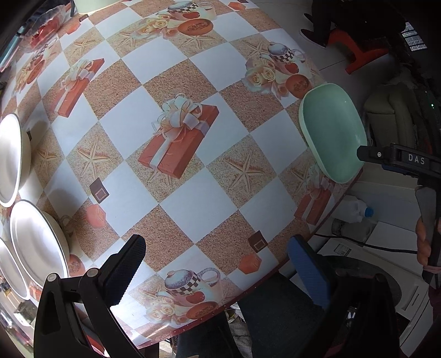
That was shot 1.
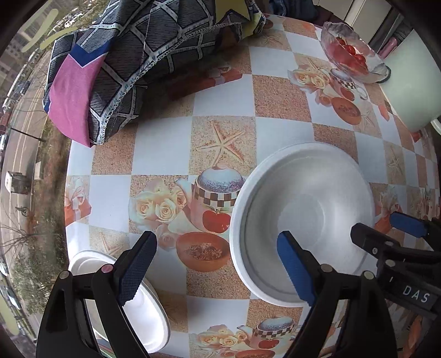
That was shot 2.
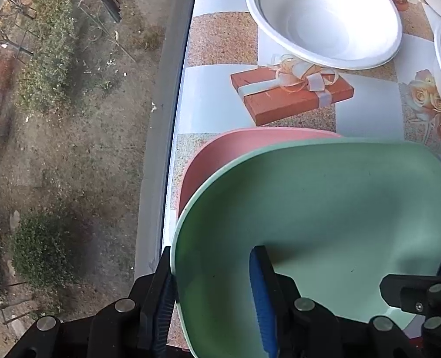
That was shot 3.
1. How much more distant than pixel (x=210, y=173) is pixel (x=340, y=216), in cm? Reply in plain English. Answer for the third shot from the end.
Measured from the camera, pixel (x=340, y=216) sits behind pixel (x=210, y=173) by 54.3 centimeters.
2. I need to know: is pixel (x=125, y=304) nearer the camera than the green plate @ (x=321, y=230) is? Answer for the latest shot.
Yes.
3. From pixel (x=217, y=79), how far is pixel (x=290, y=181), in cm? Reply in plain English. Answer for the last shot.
Pixel (x=217, y=79) and pixel (x=290, y=181) are 16.6 centimeters apart.
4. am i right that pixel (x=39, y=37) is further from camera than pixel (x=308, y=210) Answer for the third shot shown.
Yes.
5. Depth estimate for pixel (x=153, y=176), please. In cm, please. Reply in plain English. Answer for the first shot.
Pixel (x=153, y=176) lies at roughly 15.6 centimeters from the camera.
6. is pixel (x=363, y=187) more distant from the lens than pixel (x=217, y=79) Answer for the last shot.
No.
